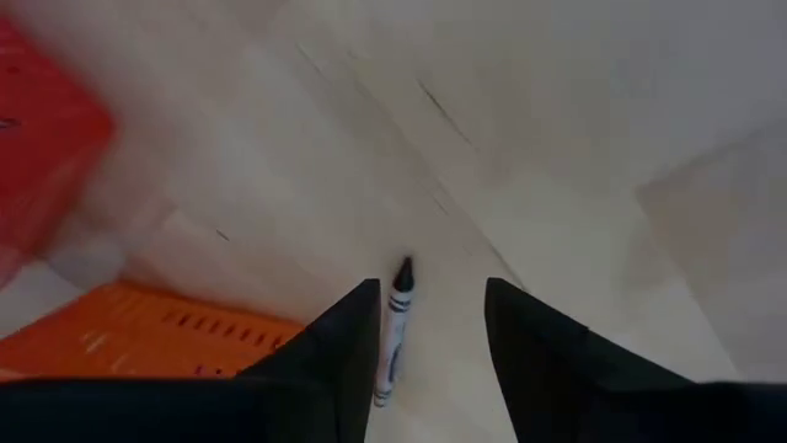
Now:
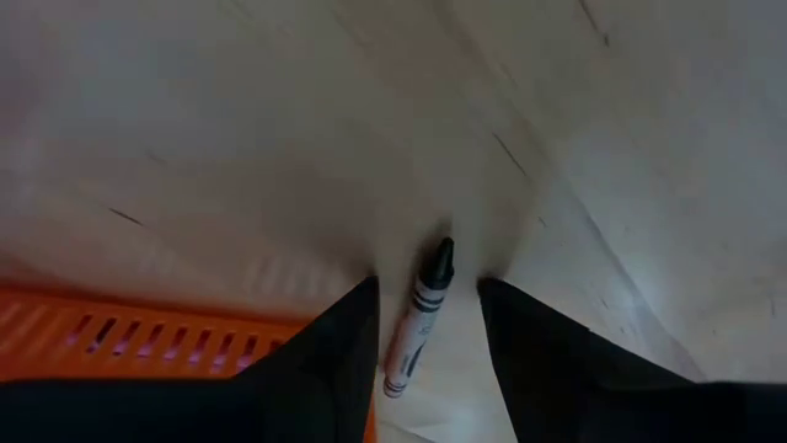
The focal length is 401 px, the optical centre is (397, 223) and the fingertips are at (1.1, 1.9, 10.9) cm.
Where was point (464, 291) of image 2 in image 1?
[425, 294]
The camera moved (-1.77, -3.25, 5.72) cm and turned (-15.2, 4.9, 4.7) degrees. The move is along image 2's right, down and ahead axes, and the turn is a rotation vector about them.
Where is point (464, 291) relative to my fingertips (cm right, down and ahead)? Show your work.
Same point in image 1: (425, 294)
Lens distortion: small
Corrected for the turn = (425, 294) rotated by (15.2, -4.9, -4.7) degrees = (392, 186)
Shift in y = 186 - 291 = -105 px
Pixels from centre = 186 - 223 = -37 px
Depth = (focal length * move down - pixels from centre * move ahead) / shift = (401 * (-3.25) - (-37) * 5.72) / (-105) = (-1303.25 - (-211.64)) / (-105) = -1091.61 / (-105) = 10.4 cm
Right of the camera = (x - centre x) * depth / focal length = (464 - 397) * 10.4 / 401 = 1.7 cm
Down from the camera = (y - centre y) * depth / focal length = (291 - 223) * 10.4 / 401 = 1.8 cm
Offset = (right, down, depth) - fingertips = (1.7, 1.8, 10.4) - (1.1, 1.9, 10.9) = (0.6, -0.1, -0.5) cm
If I closed now, would that point be between the fingertips? yes
